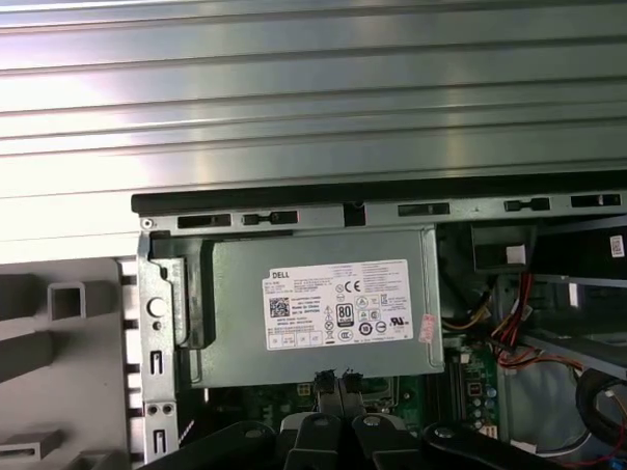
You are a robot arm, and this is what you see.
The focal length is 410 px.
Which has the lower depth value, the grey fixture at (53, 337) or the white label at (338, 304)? The white label
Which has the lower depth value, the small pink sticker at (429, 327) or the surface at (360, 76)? The small pink sticker at (429, 327)
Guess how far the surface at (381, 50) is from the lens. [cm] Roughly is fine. 39 cm
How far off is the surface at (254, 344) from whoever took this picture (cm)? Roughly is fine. 21 cm
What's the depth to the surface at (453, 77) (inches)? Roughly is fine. 15 in
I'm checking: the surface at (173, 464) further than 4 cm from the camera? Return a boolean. True
